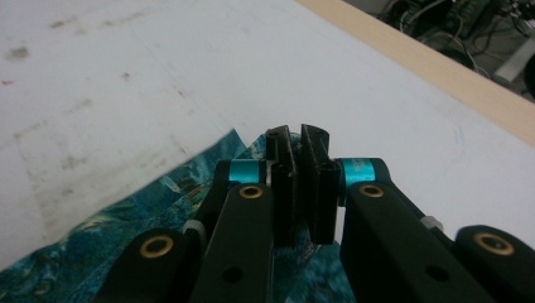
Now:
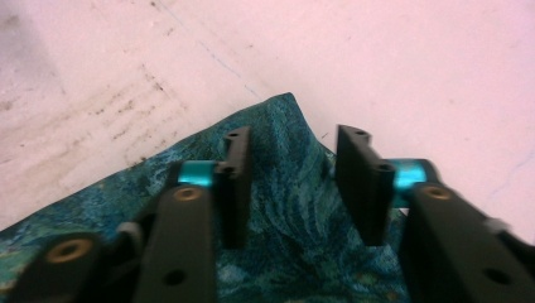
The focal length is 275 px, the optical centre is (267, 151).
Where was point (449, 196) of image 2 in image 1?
on the gripper
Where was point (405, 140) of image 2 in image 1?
hidden
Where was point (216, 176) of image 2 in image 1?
on the gripper
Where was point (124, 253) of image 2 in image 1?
on the gripper
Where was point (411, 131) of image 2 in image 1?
hidden
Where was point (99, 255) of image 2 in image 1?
on the gripper
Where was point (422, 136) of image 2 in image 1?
hidden
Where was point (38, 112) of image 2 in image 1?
[103, 165]
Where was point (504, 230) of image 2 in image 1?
on the gripper
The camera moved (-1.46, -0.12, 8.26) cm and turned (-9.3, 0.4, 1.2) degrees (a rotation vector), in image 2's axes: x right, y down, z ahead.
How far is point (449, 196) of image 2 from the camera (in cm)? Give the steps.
Match in image 1: it moves with the camera, so can't triangulate
Estimated depth ≈ 6.9 cm
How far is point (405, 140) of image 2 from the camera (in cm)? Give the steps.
Match in image 1: hidden, so can't triangulate
Estimated depth ≈ 14.0 cm
